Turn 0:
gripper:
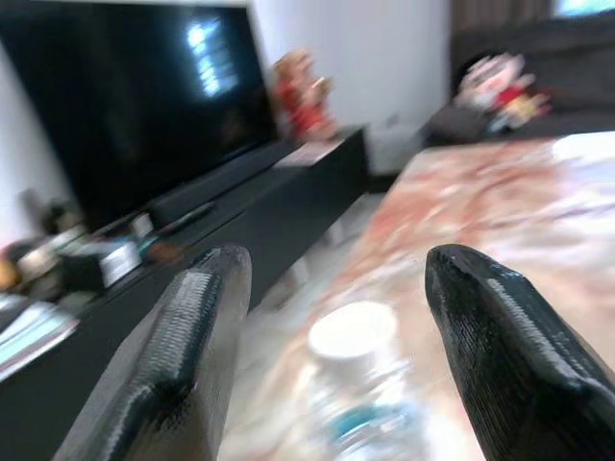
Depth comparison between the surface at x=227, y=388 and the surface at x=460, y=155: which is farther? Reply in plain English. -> The farther one is the surface at x=460, y=155.
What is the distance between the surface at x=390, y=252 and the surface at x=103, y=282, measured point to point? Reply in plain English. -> Close to 0.700 meters.
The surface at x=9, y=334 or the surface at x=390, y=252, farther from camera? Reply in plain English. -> The surface at x=9, y=334 is more distant.
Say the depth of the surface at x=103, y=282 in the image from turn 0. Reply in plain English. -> The camera is 0.879 meters from the surface at x=103, y=282 in the image from turn 0.
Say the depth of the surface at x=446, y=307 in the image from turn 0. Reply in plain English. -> Roughly 0.091 meters.
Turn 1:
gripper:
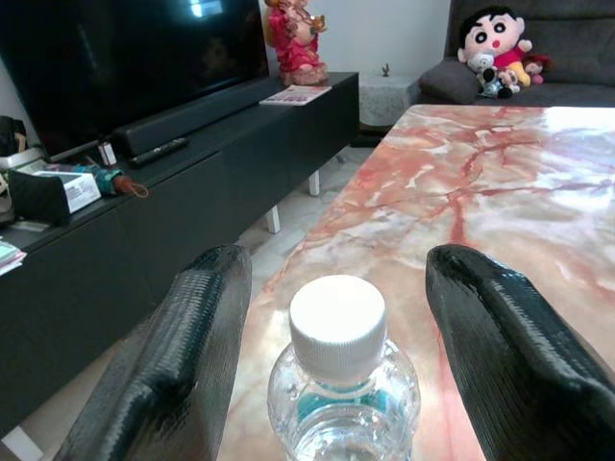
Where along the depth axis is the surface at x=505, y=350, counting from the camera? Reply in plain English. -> Around 0.064 meters.
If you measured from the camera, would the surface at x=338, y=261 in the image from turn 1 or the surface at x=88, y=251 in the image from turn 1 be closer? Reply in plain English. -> The surface at x=338, y=261 in the image from turn 1 is closer to the camera.
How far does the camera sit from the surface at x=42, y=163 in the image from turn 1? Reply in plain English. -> Close to 1.012 meters.
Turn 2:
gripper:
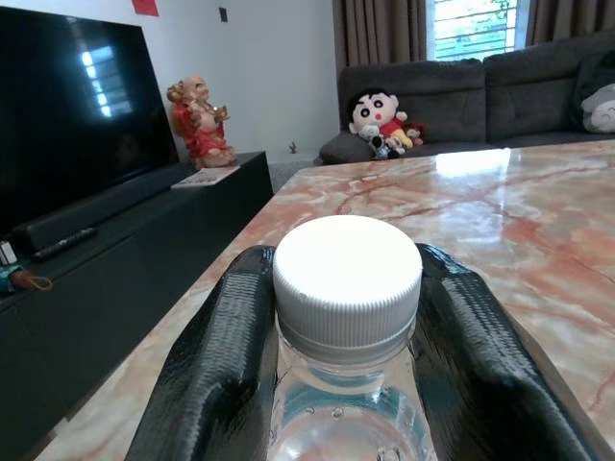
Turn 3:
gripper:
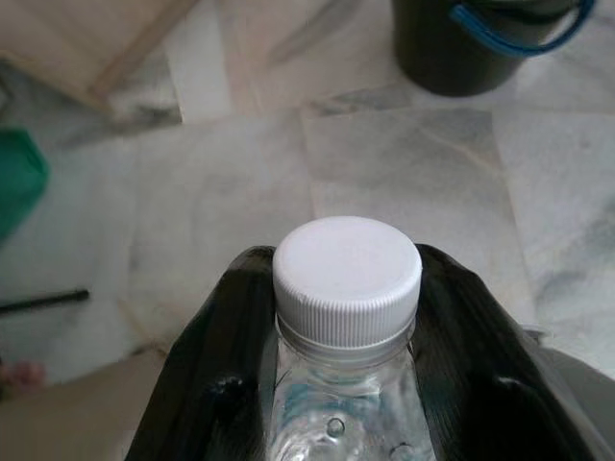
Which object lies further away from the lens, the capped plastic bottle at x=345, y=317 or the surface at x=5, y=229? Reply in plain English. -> It's the surface at x=5, y=229.
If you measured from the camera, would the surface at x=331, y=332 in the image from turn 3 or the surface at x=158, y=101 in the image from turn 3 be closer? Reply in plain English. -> I'd say the surface at x=331, y=332 in the image from turn 3.
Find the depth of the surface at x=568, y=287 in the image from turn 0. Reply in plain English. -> Its depth is about 0.351 meters.
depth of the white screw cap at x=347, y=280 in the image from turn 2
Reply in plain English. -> The camera is 0.073 meters from the white screw cap at x=347, y=280 in the image from turn 2.
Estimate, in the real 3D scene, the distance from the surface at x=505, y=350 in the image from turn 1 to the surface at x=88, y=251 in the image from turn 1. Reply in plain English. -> roughly 0.954 meters
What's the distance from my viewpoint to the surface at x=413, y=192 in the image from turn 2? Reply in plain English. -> The depth is 0.629 meters.
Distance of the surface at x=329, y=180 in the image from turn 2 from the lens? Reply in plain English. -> 0.772 meters or so.
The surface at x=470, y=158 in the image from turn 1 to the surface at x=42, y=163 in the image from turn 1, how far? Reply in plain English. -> Roughly 1.036 meters in a straight line.
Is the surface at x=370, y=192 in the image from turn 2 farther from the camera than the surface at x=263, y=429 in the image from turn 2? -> Yes.
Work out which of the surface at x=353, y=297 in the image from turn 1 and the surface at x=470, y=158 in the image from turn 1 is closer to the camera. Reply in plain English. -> That's the surface at x=353, y=297 in the image from turn 1.
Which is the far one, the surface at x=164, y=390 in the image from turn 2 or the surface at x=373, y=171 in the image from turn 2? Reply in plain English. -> The surface at x=373, y=171 in the image from turn 2, it's more distant.
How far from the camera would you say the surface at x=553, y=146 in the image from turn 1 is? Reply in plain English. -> 0.550 meters or so.
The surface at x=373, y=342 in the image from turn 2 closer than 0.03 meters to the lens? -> No.
